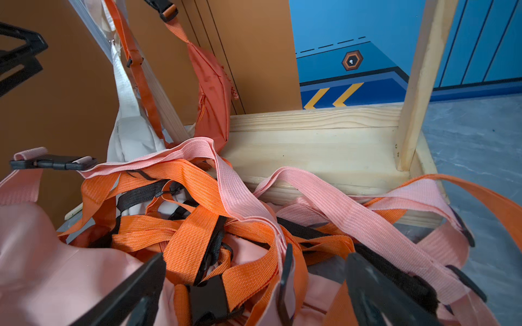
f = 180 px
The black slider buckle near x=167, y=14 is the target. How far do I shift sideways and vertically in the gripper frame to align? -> Left 16.9 cm, up 16.3 cm
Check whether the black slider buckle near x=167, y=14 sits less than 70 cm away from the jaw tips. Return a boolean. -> True
